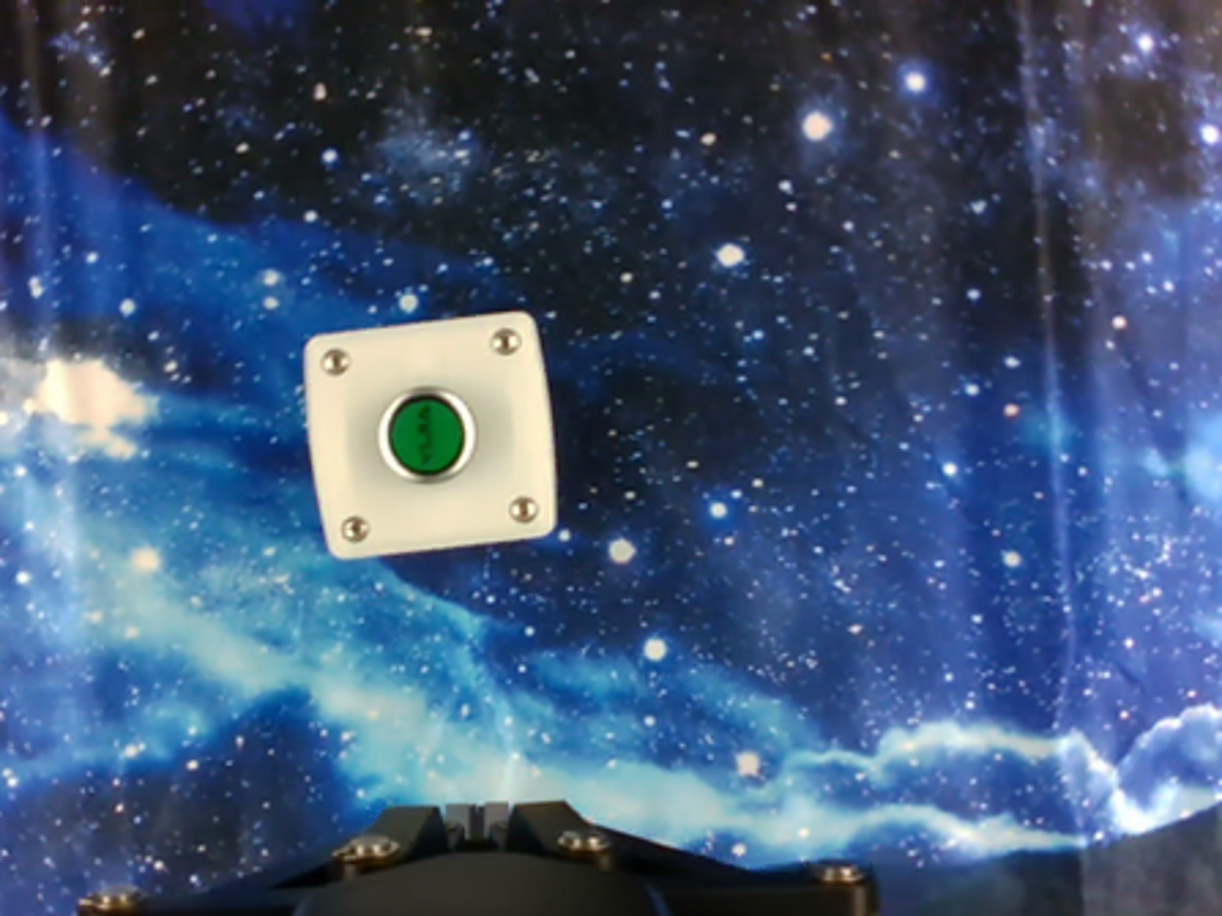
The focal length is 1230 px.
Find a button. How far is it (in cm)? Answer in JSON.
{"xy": [430, 427], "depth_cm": 36.5}
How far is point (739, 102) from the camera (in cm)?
43.6
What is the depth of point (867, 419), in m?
0.44
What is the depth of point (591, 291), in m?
0.44
